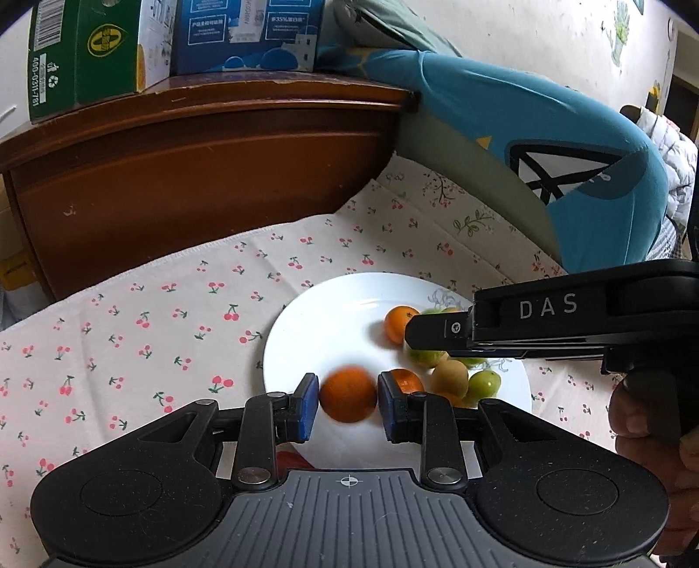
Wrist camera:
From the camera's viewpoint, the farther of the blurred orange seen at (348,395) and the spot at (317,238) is the spot at (317,238).
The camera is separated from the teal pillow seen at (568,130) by 20.3 centimetres.
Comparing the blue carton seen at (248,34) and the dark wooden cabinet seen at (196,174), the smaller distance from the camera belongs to the dark wooden cabinet.
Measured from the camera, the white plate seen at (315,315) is 25.5 centimetres away.
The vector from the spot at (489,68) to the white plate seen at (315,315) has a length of 30.6 centimetres.
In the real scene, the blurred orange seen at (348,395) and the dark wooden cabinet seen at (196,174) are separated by 27.0 centimetres, point to point.
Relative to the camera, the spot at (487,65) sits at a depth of 25.7 centimetres.
